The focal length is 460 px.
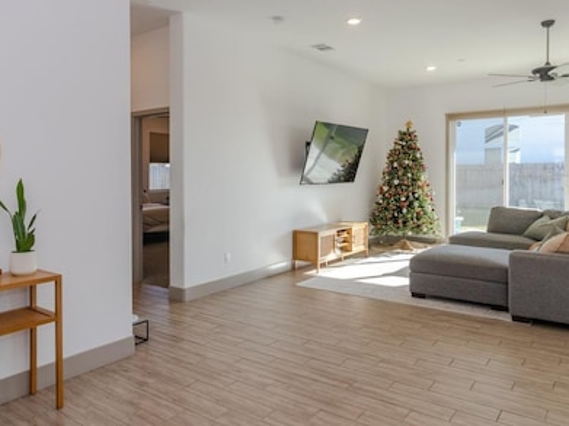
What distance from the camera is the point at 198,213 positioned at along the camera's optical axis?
5168 mm

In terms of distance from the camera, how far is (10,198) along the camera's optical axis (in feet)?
9.18

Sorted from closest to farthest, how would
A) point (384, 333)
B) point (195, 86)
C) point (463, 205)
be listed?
point (384, 333) < point (195, 86) < point (463, 205)

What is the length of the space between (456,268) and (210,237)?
274 cm

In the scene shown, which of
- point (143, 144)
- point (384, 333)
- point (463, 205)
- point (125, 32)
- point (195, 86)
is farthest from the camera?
point (463, 205)

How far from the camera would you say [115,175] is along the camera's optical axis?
3432 mm

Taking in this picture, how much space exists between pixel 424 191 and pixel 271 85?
3804 mm

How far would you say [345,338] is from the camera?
4070mm

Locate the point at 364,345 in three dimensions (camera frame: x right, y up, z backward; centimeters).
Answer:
(65, -108, -391)

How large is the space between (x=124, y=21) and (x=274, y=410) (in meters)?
2.98

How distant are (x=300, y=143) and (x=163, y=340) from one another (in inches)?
151

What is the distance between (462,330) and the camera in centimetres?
433

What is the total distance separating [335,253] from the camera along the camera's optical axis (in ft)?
23.4

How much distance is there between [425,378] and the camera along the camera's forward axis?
332cm

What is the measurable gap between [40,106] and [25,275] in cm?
110

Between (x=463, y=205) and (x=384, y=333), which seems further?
(x=463, y=205)

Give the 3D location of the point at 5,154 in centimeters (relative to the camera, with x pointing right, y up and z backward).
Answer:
(-175, 37, -275)

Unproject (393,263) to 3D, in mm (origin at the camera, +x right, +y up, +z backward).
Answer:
(1662, -761, -7244)

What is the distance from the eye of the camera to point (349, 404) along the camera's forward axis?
292 cm

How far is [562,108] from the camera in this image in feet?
25.8

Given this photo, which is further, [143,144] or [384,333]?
[143,144]

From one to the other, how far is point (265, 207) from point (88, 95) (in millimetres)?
3315

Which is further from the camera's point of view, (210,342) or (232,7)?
(232,7)
